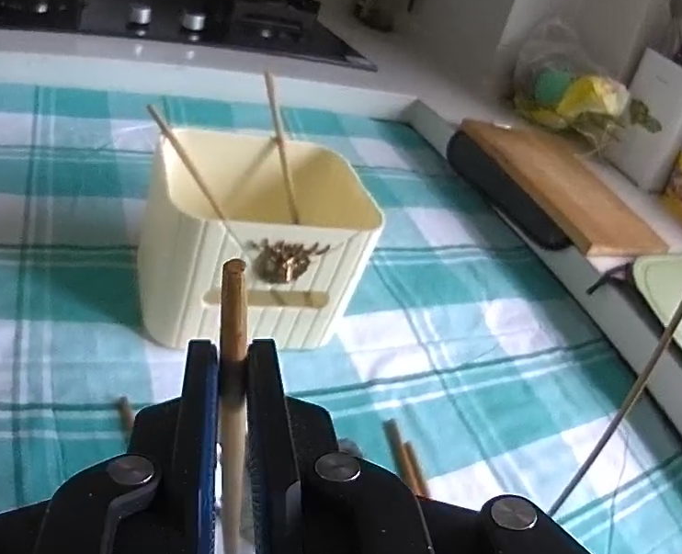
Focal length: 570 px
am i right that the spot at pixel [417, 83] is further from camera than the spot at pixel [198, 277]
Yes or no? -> Yes
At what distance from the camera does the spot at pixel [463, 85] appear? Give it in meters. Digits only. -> 1.088
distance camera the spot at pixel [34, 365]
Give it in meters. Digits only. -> 0.356
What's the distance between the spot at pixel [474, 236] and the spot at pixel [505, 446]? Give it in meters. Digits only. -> 0.332
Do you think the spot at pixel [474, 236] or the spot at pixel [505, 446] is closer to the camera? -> spot at pixel [505, 446]
